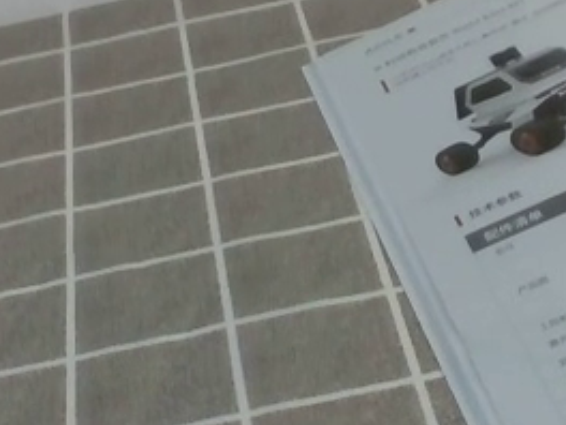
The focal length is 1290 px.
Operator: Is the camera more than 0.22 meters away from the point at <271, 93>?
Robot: Yep
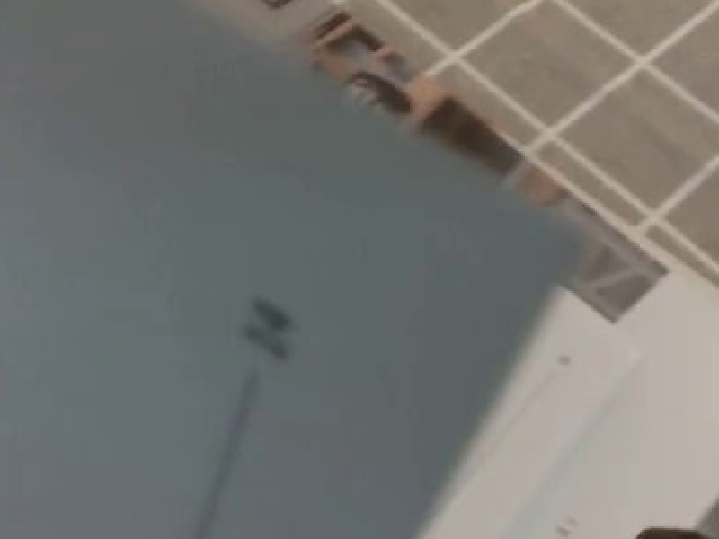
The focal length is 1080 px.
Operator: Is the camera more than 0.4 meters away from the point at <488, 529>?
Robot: Nope
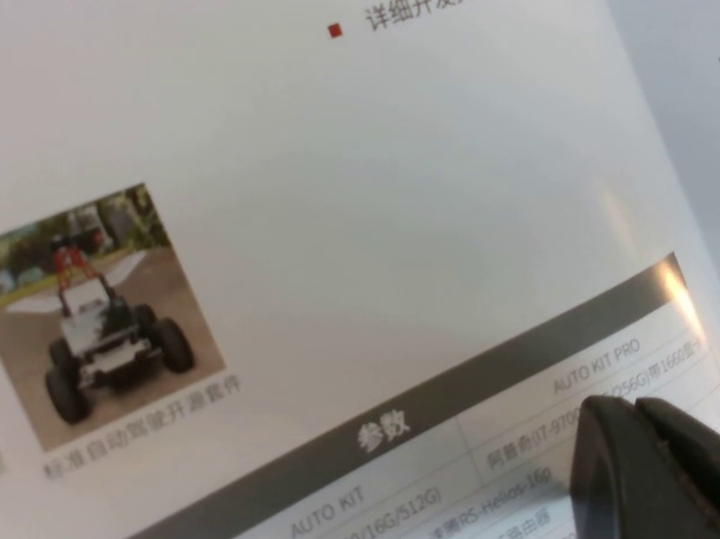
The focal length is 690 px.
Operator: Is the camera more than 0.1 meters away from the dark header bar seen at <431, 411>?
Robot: Yep
